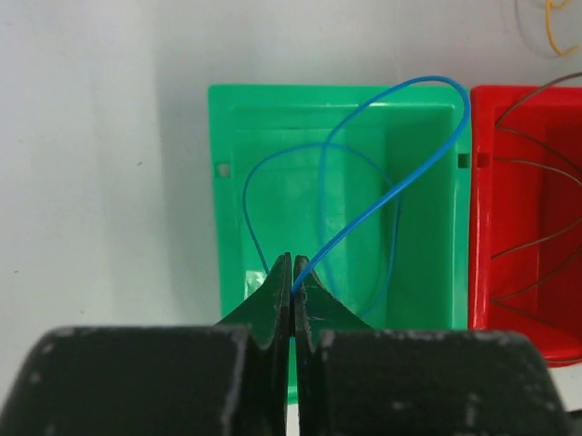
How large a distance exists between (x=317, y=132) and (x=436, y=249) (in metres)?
0.10

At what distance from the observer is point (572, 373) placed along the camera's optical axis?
28.9 centimetres

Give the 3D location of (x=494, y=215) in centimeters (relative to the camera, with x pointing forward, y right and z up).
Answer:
(25.6, 14.5, 0.2)

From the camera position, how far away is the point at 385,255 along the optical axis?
24.8 centimetres

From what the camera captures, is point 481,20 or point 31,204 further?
point 481,20

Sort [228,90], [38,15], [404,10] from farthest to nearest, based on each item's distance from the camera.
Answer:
[404,10]
[38,15]
[228,90]

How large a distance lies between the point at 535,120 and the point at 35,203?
12.13 inches

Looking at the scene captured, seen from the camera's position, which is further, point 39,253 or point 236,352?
point 39,253

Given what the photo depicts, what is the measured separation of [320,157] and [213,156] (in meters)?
0.10

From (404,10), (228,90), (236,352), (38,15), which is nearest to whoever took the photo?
(236,352)

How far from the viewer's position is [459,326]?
0.18m

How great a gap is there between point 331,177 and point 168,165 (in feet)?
0.34

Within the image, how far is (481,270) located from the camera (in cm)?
17.7

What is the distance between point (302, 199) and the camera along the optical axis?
23.8 cm

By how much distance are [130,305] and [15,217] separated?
85 mm

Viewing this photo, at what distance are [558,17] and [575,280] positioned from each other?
185 millimetres

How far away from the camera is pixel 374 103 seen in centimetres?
16.3

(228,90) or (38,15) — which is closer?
(228,90)

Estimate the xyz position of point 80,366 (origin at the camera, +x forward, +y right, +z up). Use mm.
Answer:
(33, -19, -13)

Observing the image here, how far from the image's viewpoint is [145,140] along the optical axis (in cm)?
22.3

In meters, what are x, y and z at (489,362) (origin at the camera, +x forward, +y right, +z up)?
(0.032, 0.018, -0.013)

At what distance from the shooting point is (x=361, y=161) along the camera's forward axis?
0.791ft

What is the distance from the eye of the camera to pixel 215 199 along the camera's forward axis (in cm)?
15.9
